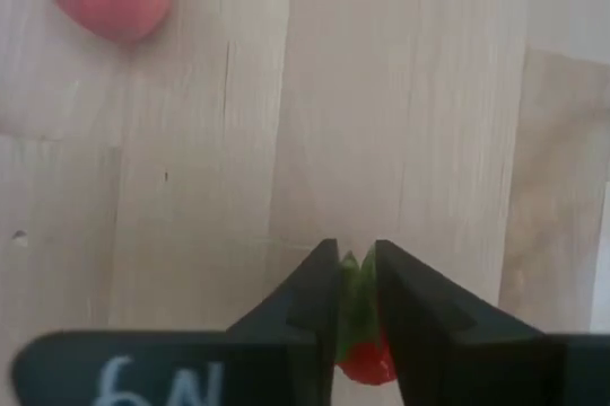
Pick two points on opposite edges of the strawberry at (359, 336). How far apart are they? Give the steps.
Real size ≈ 4.1 cm
Edges: (346, 255), (368, 384)
Size in the image = sqrt((368 - 346)^2 + (384 - 255)^2) = 131 px
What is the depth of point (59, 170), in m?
0.108
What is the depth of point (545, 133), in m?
0.150
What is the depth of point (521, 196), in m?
0.148
